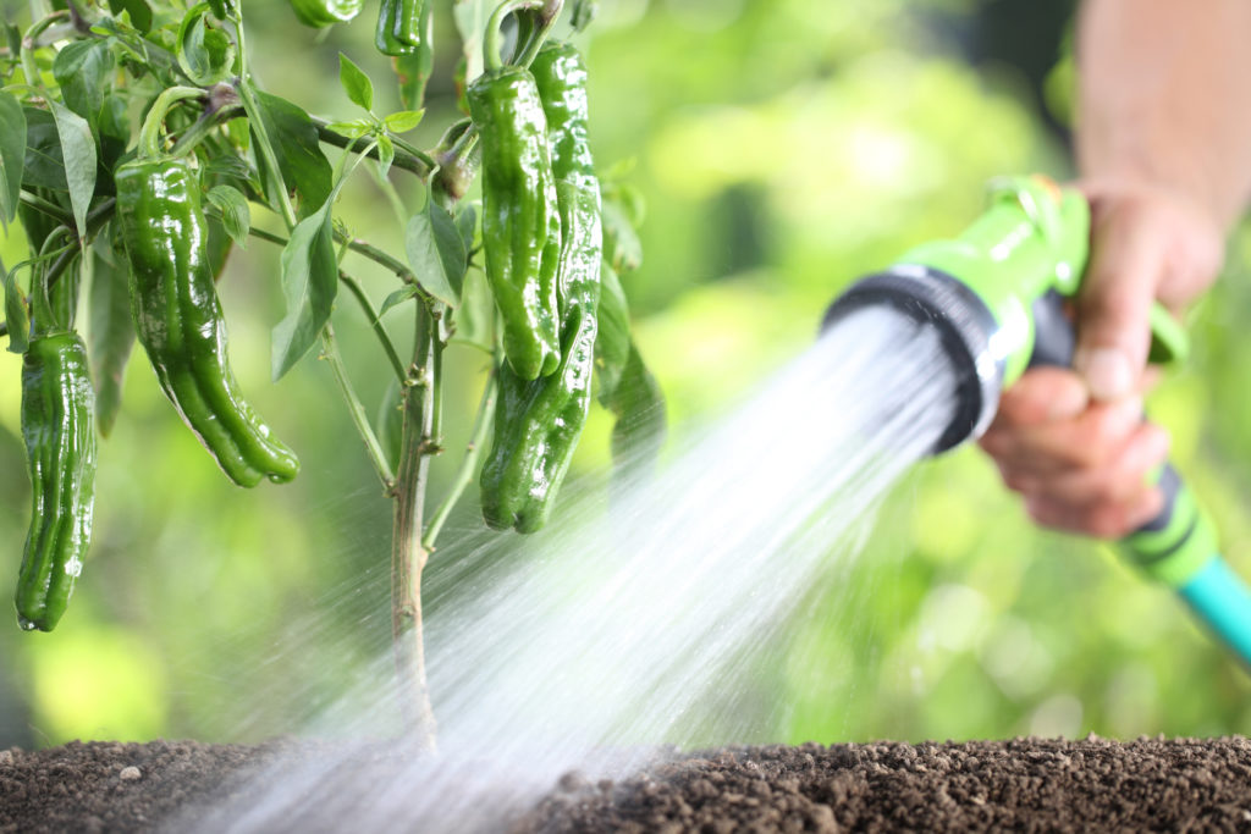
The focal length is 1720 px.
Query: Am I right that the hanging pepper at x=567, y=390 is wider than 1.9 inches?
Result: no
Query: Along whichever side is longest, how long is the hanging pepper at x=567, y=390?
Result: Somewhere around 4.3 inches.
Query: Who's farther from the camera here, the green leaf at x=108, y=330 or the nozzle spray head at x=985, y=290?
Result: The nozzle spray head, by depth.
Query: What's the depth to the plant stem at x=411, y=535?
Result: The depth is 16.9 inches.
